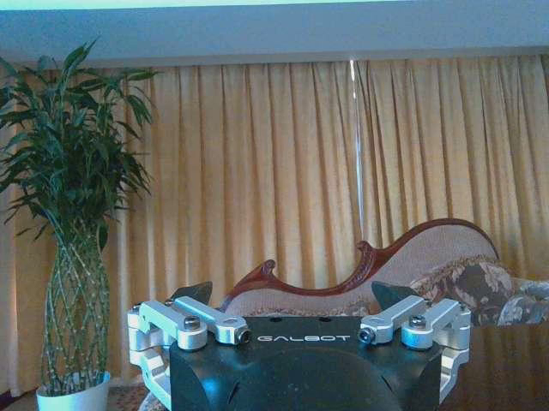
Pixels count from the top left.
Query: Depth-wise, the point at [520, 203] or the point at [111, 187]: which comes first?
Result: the point at [111, 187]
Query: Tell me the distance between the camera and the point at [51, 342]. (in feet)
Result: 5.6 ft
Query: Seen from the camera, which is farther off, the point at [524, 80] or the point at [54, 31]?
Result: the point at [524, 80]
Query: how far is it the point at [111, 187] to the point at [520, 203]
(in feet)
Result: 9.4 ft
